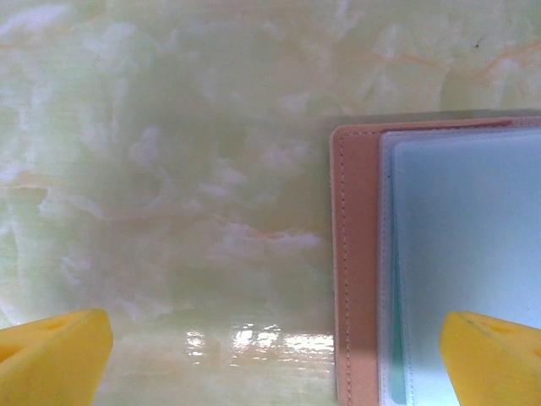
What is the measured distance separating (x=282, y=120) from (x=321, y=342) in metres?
0.082

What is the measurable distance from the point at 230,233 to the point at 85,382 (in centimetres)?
6.0

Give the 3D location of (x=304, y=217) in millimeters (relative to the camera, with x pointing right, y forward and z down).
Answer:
(12, 119, 5)

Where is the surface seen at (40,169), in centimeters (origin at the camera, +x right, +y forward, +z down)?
(-8.5, 12.2, -1.2)

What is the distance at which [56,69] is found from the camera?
0.120m

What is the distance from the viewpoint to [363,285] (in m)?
0.118

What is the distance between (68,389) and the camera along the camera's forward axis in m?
0.079

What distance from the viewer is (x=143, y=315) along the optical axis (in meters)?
0.124

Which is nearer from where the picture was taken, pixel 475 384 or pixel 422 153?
pixel 475 384

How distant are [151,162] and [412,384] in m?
0.122

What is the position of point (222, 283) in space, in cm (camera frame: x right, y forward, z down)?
(-1.8, 12.2, 3.0)

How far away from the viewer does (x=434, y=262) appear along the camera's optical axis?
10.9 centimetres

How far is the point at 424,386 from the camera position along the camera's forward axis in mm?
116

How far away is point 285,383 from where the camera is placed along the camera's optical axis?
123 millimetres

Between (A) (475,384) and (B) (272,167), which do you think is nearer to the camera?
(A) (475,384)

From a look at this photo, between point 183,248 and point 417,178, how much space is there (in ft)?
0.278

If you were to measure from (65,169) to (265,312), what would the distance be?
0.091 m

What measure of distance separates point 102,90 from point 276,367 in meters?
0.120

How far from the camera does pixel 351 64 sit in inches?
4.51

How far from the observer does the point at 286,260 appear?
0.120m
